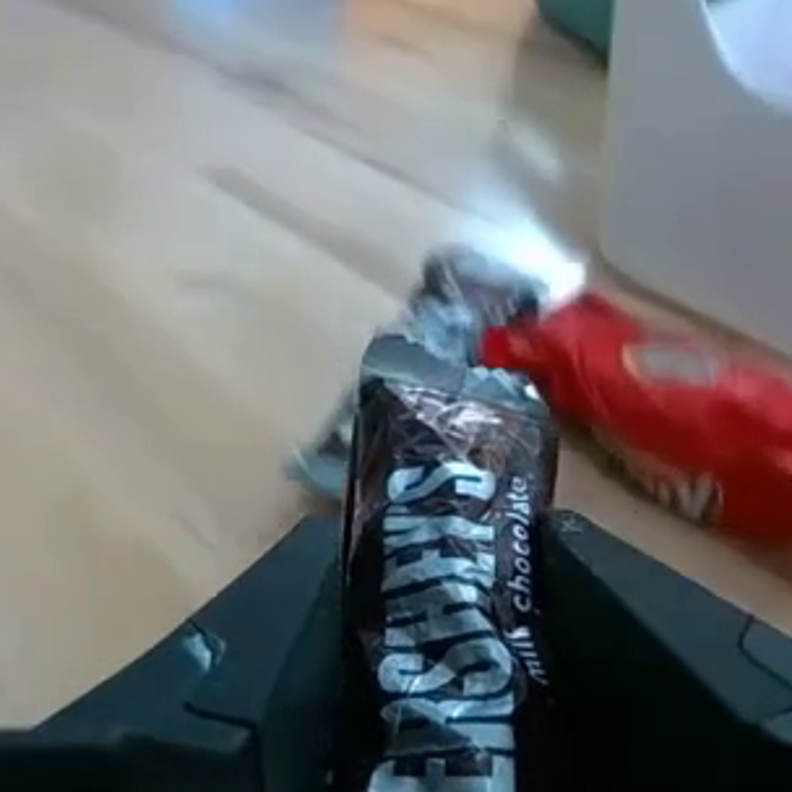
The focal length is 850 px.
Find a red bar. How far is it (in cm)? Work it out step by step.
Position in the image: (707, 433)
Edges: (672, 510), (744, 359)
Apparent size = √((744 − 672)² + (510 − 359)²) = 167 px
Actual size ≈ 3.0 cm
Distance = focal length × actual size ÷ apparent size = 850 × 3.0 ÷ 167 = 15.3 cm
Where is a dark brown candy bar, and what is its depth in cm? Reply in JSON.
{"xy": [452, 564], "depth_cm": 8.8}
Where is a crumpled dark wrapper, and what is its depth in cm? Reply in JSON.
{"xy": [467, 290], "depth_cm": 19.8}
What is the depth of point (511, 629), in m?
0.085
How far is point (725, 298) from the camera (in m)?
0.196
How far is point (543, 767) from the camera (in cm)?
7.9
